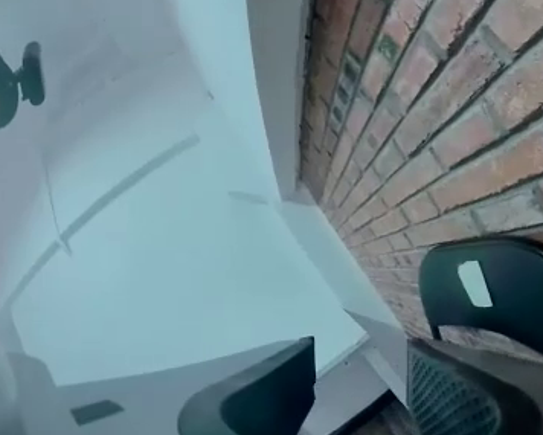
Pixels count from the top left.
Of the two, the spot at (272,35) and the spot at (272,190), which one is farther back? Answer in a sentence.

My answer is the spot at (272,190).

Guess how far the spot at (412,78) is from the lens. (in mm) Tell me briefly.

Depth: 244 millimetres.

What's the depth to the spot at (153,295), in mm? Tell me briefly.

Estimated at 1305 millimetres.

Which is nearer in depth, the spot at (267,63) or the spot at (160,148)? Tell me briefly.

Closer: the spot at (267,63)

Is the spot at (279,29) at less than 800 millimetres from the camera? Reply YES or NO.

YES

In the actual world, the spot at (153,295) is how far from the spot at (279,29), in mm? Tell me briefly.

Around 1389 millimetres, point to point.

